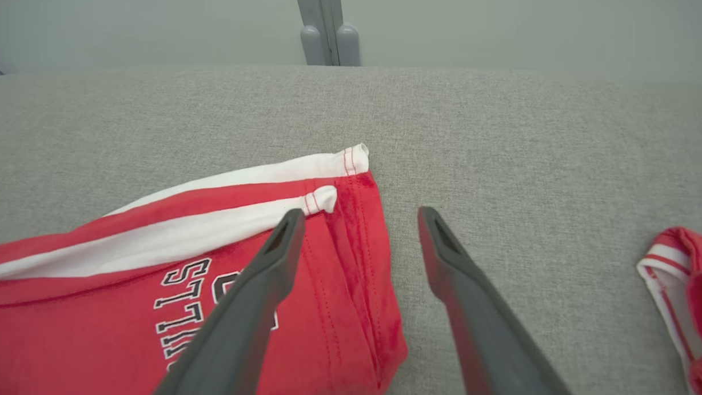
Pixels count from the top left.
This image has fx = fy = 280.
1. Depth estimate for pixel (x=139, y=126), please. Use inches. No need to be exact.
9in
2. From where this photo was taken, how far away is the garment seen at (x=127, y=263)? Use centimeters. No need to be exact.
16cm
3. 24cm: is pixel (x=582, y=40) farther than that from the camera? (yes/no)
yes
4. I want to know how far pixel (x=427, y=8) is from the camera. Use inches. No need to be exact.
17in
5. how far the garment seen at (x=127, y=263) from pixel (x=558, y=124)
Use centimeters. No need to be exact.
31cm
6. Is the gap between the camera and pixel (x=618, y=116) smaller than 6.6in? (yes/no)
no
